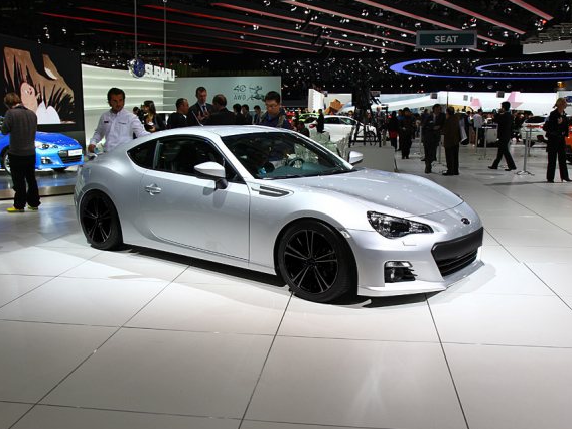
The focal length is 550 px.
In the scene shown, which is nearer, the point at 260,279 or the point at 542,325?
the point at 542,325

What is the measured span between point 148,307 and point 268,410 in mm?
1710

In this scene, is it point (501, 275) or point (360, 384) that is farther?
point (501, 275)

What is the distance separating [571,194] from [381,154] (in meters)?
3.34

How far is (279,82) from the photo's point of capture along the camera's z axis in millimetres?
24431

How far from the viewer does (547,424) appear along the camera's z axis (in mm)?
2417

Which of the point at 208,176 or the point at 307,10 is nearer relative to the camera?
the point at 208,176

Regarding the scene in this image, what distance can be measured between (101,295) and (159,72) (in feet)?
55.8

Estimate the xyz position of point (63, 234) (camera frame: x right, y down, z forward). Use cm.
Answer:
(-259, 23, 641)

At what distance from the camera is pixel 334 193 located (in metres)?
3.97

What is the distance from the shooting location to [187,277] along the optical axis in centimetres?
469

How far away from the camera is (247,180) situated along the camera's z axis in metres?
4.31

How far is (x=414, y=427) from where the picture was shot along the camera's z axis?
2409 mm

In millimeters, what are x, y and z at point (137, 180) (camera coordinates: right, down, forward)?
(-1352, -307, 5005)

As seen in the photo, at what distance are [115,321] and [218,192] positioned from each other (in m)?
1.29

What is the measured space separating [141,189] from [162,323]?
65.2 inches

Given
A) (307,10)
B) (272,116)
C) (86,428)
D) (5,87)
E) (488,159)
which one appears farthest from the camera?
(307,10)

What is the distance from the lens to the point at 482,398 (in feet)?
8.73

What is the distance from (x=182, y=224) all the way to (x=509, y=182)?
27.3 ft

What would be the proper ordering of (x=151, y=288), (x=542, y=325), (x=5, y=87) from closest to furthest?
1. (x=542, y=325)
2. (x=151, y=288)
3. (x=5, y=87)

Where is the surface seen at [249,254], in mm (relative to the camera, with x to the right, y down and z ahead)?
(-287, 311, 4275)

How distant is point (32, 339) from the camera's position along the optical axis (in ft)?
11.3

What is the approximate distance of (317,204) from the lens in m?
3.86
